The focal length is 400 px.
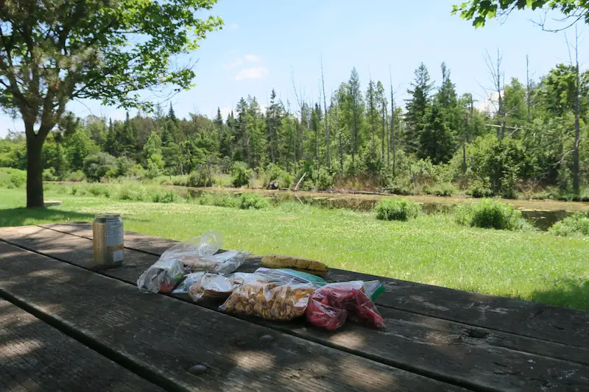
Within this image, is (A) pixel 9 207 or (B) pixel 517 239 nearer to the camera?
(B) pixel 517 239

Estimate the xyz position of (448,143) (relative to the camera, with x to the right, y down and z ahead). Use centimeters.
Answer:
(1792, -616, 4609)

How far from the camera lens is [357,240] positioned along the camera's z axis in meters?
8.07

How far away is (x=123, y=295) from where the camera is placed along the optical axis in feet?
5.16

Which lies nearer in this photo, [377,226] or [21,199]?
[377,226]

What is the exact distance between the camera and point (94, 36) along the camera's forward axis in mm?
10898

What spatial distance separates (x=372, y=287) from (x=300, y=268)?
1.29 feet

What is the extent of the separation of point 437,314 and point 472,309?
0.15 meters

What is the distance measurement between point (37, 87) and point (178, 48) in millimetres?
4434

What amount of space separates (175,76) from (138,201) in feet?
32.4

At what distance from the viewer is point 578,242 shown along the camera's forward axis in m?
8.68

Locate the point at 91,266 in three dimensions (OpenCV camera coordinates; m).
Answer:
(-1.05, 0.36, 2.04)

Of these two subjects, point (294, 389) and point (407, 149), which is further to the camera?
point (407, 149)

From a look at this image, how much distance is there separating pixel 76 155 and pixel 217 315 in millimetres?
64778

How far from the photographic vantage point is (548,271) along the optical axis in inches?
220

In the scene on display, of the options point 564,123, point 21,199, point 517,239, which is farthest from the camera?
point 564,123

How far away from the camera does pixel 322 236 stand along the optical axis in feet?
28.1

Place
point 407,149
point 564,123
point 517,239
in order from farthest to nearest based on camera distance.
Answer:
point 407,149 → point 564,123 → point 517,239

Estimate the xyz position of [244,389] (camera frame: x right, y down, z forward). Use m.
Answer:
(-0.11, 0.42, 0.85)

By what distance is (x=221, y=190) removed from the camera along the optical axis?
36.0 metres

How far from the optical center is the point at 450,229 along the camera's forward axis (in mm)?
10836

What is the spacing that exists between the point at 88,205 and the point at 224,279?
14919mm

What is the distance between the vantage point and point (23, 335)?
1.20 meters
